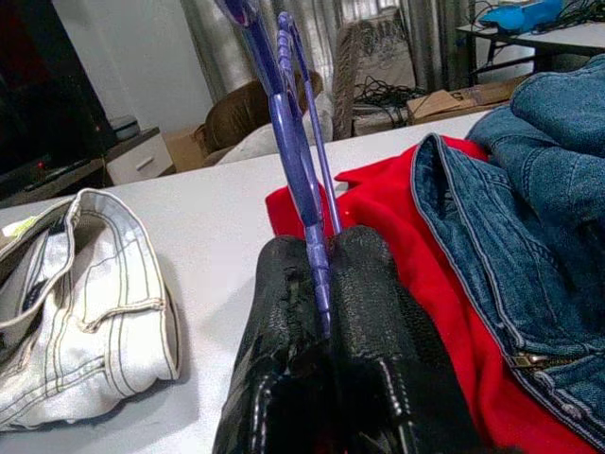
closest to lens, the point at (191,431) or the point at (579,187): the point at (579,187)
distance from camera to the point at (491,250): 18.5 centimeters
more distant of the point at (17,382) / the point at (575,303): the point at (17,382)
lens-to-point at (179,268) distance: 32.7 centimeters
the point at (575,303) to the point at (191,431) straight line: 19.4 centimeters
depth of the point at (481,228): 19.4 centimeters
